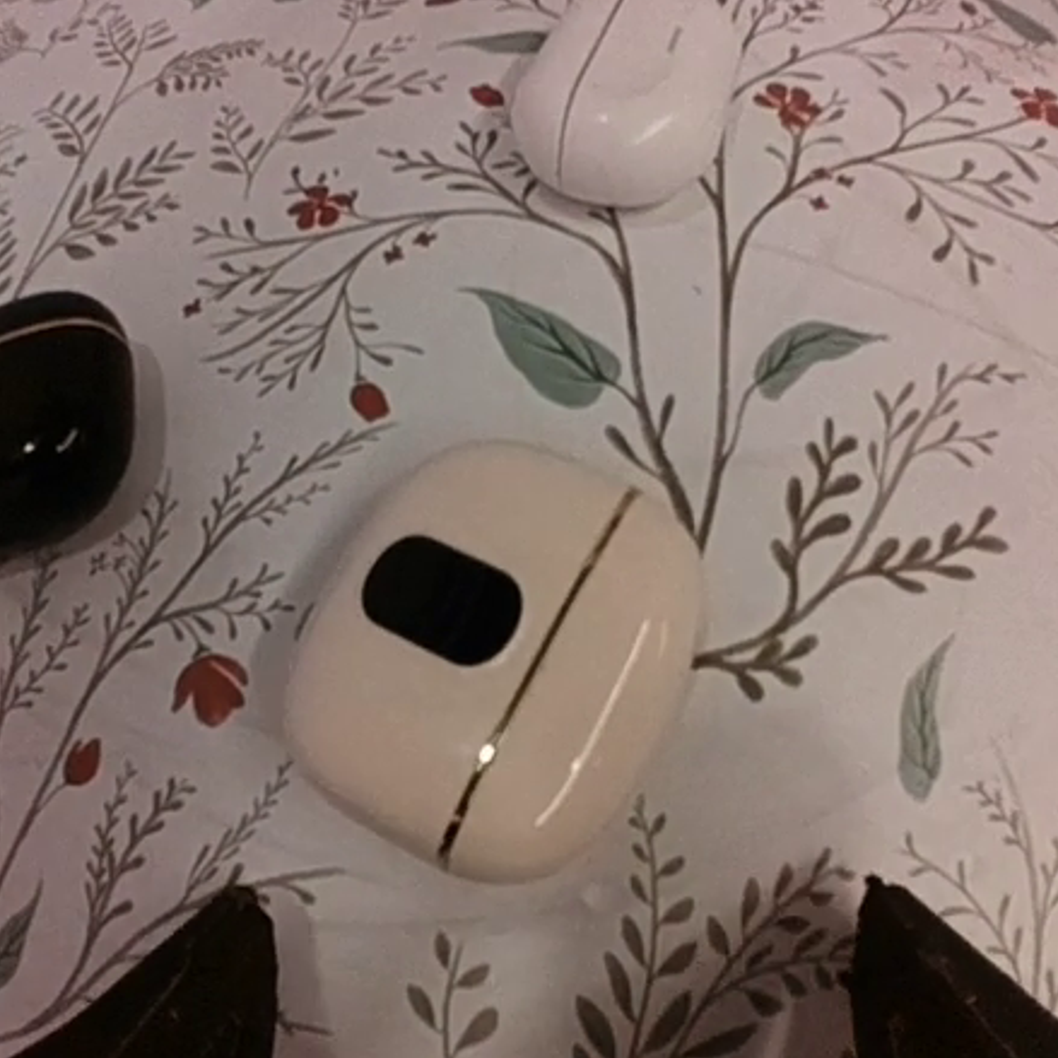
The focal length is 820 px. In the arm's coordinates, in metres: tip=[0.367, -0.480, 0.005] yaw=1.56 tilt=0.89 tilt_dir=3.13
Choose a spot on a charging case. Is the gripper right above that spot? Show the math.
Charging case: at (490, 680)
Spot straight below the gripper: (565, 934)
Offset right in the image ≈ -0.008 m
Offset up in the image ≈ 0.028 m
Image right, in the arm's axes = (cos(yaw), sin(yaw)) = (cos(1.56), sin(1.56)) = (0.011, 1.000)
Image up, in the arm's axes = (-sin(yaw), cos(yaw)) = (-1.000, 0.011)
Move = offset right × image right + offset up × image up = -0.008 × (0.011, 1.000) + 0.028 × (-1.000, 0.011) = (-0.028, -0.008) m
Goal = tip + move = (0.367, -0.480) + (-0.028, -0.008) = (0.339, -0.488) m
Distance to move = √((-0.028)² + (-0.008)²) = 0.029 m
Lined up (within 0.02 m)? 0.029 ≥ 0.02, so no
